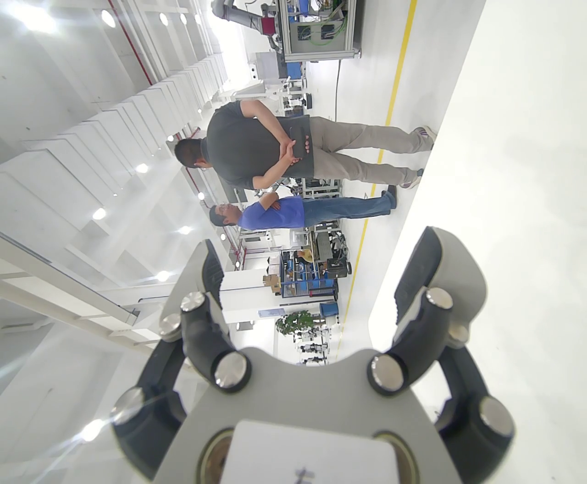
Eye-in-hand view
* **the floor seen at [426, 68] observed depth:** 135.6 centimeters
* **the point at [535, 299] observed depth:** 22.8 centimeters
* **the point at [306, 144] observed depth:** 126.0 centimeters
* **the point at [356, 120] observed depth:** 285.3 centimeters
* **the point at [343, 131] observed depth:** 131.4 centimeters
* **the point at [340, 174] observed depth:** 140.9 centimeters
